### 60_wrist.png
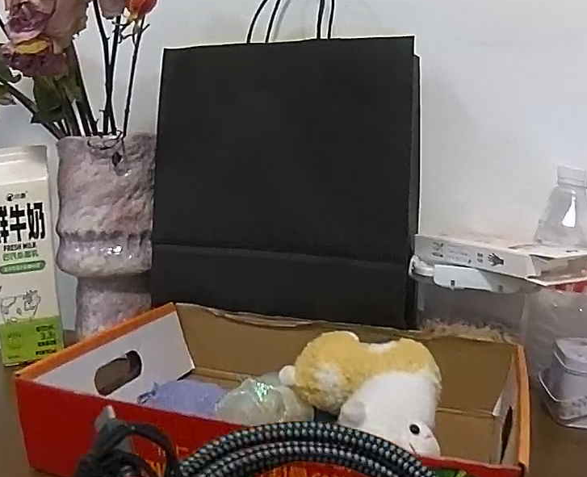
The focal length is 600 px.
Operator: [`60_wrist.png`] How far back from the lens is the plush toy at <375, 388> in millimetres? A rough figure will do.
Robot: Around 353 mm
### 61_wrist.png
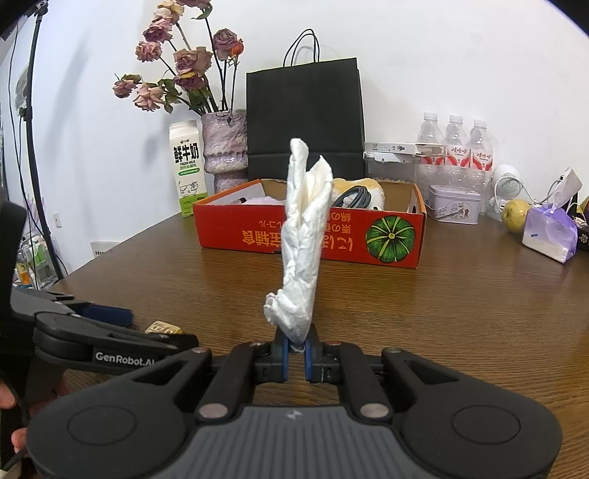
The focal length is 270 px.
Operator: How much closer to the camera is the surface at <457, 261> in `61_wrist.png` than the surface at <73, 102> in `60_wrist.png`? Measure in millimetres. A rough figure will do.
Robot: 261 mm
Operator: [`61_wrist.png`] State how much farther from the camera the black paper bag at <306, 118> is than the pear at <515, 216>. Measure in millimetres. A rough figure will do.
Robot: Around 113 mm
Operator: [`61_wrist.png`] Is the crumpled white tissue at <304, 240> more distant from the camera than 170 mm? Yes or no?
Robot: No
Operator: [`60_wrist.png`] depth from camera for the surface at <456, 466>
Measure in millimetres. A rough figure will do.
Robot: Around 269 mm
